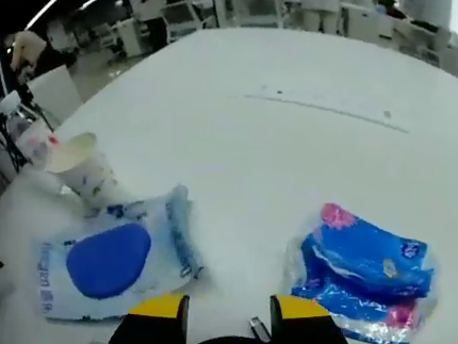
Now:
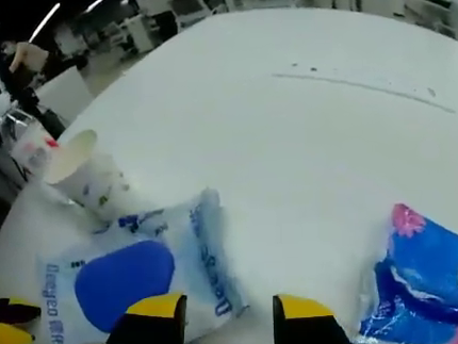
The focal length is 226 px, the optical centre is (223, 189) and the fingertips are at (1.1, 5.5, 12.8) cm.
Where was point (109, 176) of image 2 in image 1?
[102, 171]
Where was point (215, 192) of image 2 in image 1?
[185, 188]
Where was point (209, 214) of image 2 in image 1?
[179, 206]
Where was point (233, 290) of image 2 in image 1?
[194, 260]
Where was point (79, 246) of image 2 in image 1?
[72, 228]
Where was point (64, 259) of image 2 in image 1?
[58, 238]
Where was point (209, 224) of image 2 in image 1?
[179, 213]
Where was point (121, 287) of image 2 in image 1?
[106, 262]
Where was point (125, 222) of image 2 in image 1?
[112, 209]
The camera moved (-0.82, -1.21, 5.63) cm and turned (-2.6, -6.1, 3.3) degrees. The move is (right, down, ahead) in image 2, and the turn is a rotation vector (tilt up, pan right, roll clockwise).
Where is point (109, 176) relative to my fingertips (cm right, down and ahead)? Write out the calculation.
Match in image 1: (102, 171)
Lens distortion: too large to triangulate
Depth ≈ 18.9 cm
Right of the camera ≈ -10.5 cm
Down from the camera ≈ -1.2 cm
Offset = (right, down, depth) - fingertips = (-10.5, -1.2, 18.9) - (1.1, 5.5, 12.8) = (-11.6, -6.7, 6.1) cm
Is that point where the fingertips would close? no
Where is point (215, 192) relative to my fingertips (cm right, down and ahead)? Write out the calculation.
Match in image 1: (185, 188)
Lens distortion: too large to triangulate
Depth ≈ 18.7 cm
Right of the camera = (x - centre x) · depth / focal length = (215 - 223) · 18.7 / 226 = -0.7 cm
Down from the camera = (y - centre y) · depth / focal length = (192 - 189) · 18.7 / 226 = 0.2 cm
Offset = (right, down, depth) - fingertips = (-0.7, 0.2, 18.7) - (1.1, 5.5, 12.8) = (-1.8, -5.3, 5.9) cm
Is that point where the fingertips would close? no
